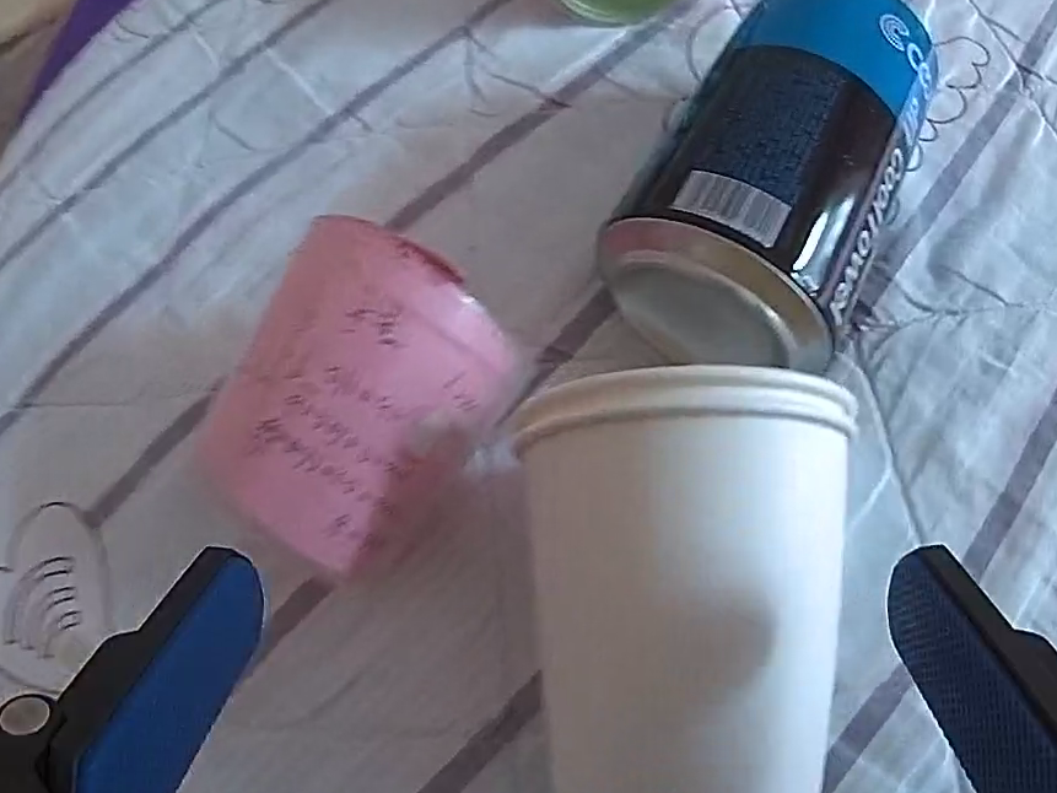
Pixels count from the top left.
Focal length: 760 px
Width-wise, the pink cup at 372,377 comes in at 5.3 centimetres.
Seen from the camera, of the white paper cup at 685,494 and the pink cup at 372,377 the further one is the pink cup.
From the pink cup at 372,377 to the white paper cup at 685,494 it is 6.6 centimetres.
